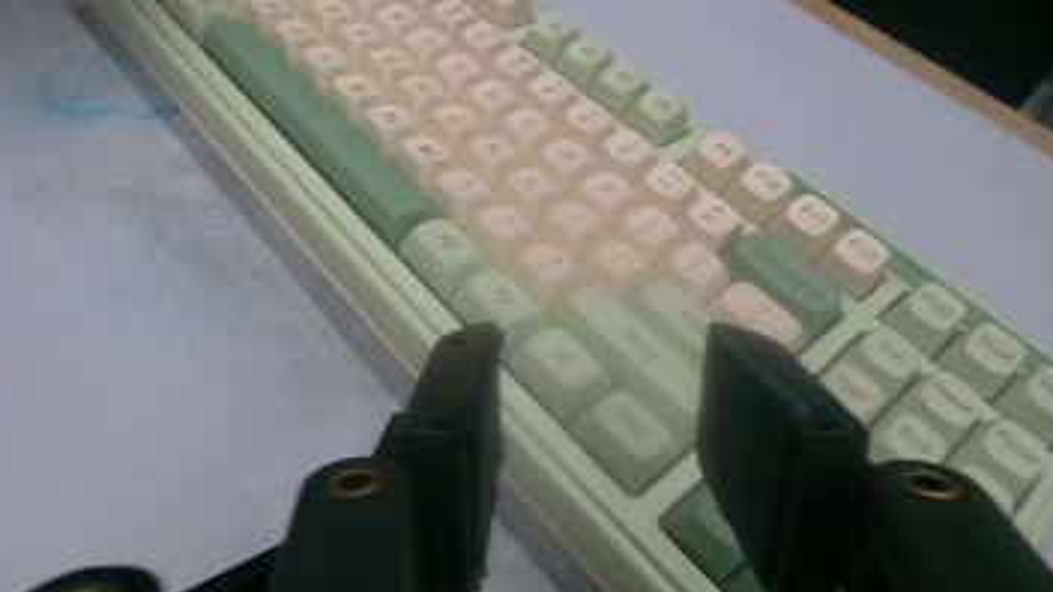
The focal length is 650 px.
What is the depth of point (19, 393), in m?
0.155
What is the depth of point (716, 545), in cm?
13.9
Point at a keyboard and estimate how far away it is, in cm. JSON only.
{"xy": [504, 186], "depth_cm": 19.7}
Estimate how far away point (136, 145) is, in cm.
21.6
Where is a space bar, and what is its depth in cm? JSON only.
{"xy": [342, 153], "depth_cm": 19.1}
